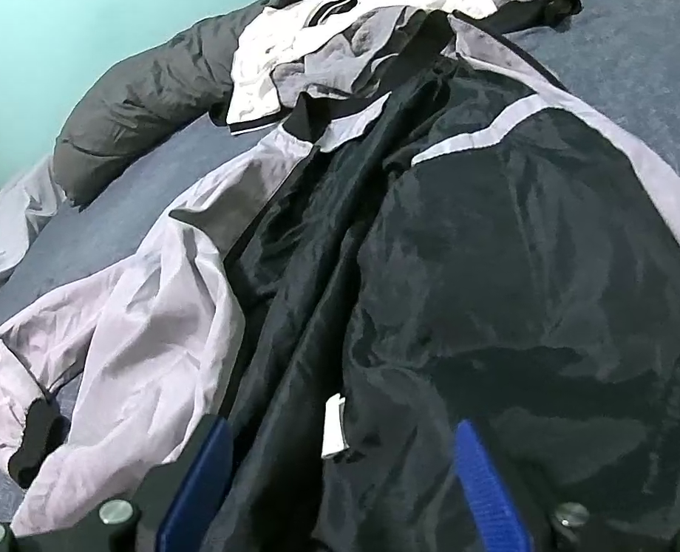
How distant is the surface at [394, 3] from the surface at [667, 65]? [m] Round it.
0.43 metres
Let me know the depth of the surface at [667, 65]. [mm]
308 millimetres
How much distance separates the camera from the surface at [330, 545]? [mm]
174 millimetres
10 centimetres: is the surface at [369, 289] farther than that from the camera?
yes
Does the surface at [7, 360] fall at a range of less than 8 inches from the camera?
no
